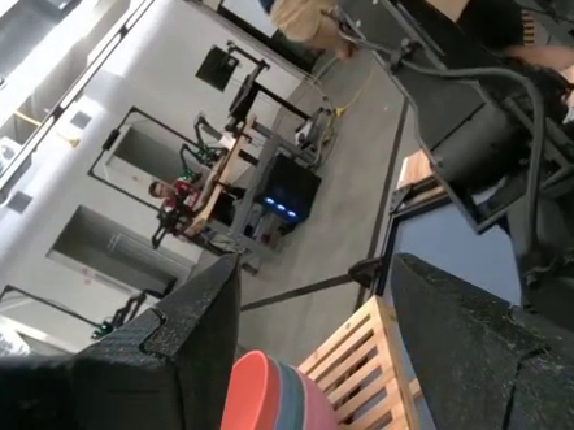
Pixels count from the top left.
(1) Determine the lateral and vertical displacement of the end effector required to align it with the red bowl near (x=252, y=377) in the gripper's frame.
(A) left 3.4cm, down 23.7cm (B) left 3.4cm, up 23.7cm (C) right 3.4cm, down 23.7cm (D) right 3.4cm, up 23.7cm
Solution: A
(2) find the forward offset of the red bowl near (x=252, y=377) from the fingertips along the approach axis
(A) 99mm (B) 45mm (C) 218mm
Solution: C
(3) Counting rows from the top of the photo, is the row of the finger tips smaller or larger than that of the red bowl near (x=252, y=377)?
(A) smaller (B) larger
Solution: A
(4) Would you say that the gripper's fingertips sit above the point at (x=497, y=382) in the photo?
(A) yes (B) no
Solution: A
